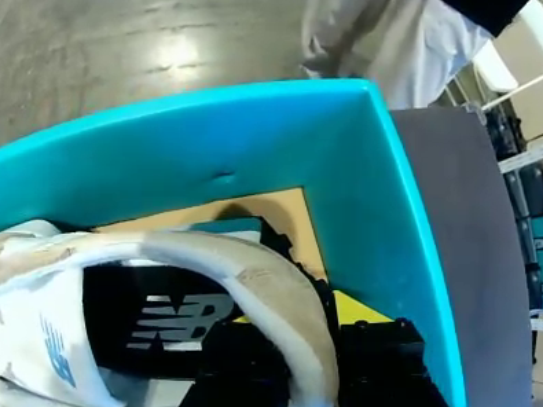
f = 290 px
The nearer to the camera, of the spot at pixel [514, 114] and the spot at pixel [235, 279], is the spot at pixel [235, 279].
The nearer to the camera, of the spot at pixel [367, 35] and the spot at pixel [195, 52], is the spot at pixel [367, 35].
The nearer to the camera, of the spot at pixel [397, 8] and the spot at pixel [222, 171], is the spot at pixel [222, 171].
The distance between the camera and the spot at pixel [114, 8] comes out to 42.7 inches.
The straight-line distance between the spot at pixel [195, 52] and the spot at pixel [397, 8] is 38.0 inches.
